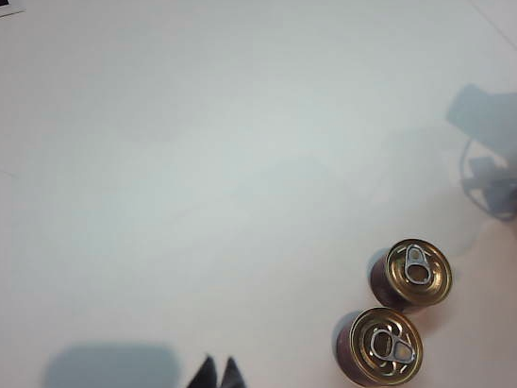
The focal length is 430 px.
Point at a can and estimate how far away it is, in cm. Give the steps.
Position in the image: (379, 345)
Edges: (336, 350), (420, 344)
Size in pixels = √((420 - 336)² + (350 - 344)²) = 84 px
Actual size ≈ 6.1 cm
Distance from the camera = focal length · actual size / size in pixels = 430 · 6.1 / 84 = 31.2 cm
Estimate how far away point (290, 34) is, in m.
0.481
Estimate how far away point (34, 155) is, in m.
0.373
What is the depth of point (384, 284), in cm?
33.9
